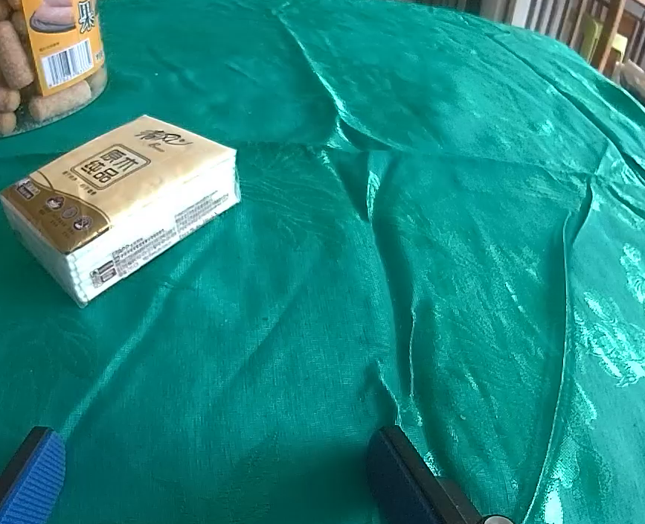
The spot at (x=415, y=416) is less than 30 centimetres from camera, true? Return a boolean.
true
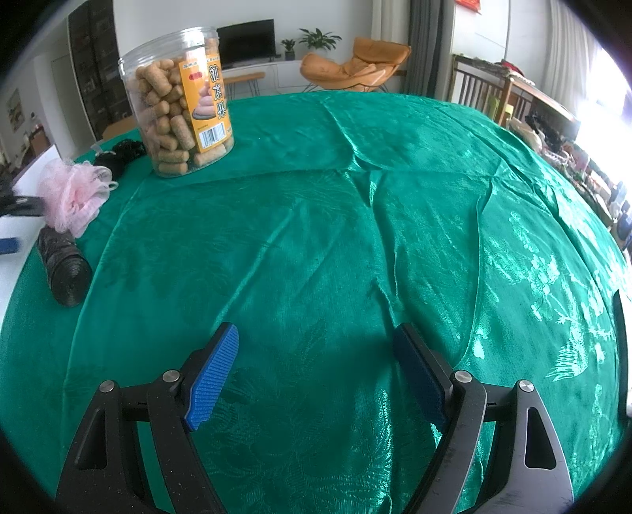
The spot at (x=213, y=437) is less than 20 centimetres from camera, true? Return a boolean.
true
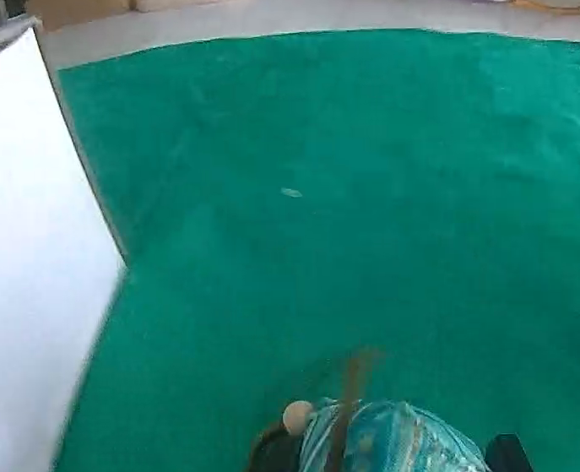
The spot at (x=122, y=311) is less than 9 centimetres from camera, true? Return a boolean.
false
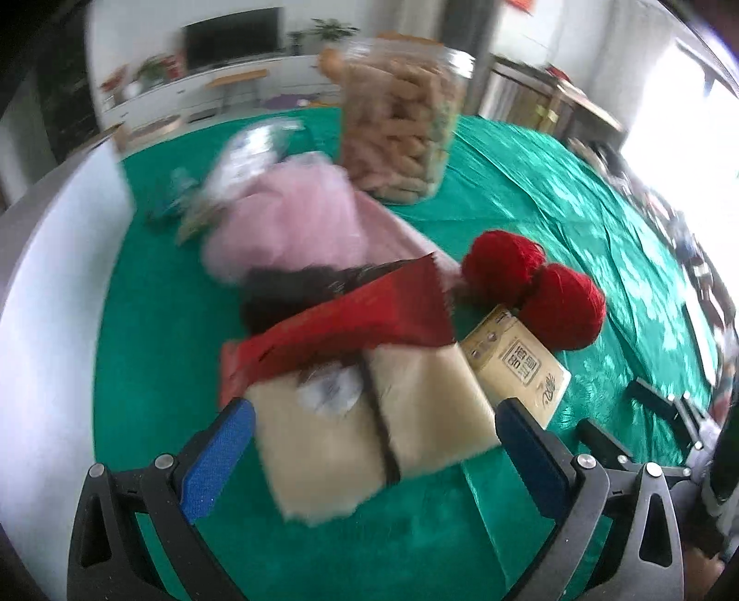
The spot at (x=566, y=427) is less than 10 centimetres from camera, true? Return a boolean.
false
